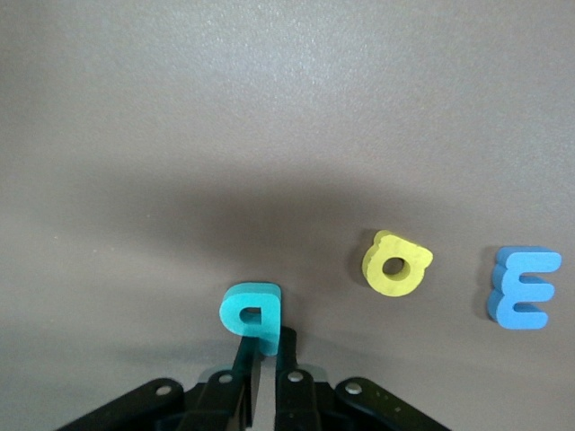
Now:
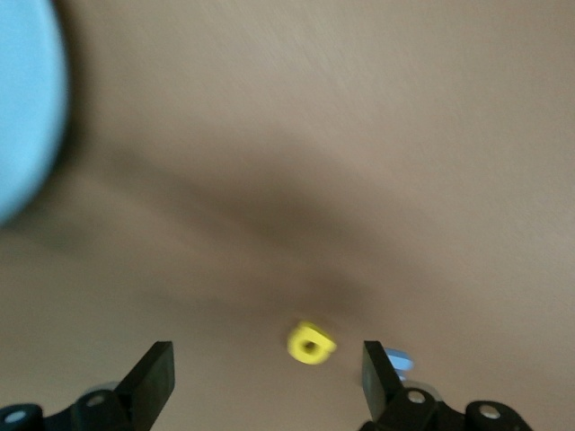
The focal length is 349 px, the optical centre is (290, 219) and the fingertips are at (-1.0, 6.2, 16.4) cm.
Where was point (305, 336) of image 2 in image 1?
[387, 251]
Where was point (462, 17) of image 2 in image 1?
out of view
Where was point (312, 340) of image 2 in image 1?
[398, 255]
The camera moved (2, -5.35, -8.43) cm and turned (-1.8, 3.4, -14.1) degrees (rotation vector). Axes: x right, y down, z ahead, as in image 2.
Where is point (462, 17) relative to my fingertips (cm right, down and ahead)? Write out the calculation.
In image 1: out of view, so can't triangulate
Depth ~ 18.0 cm
Right of the camera ~ 9.0 cm
Down from the camera ~ -10.5 cm
From the fingertips = (right, down, depth) - fingertips = (9.0, -10.5, 18.0) - (-1.0, 6.2, 16.4) = (10.0, -16.7, 1.6) cm
Between the fingers? no
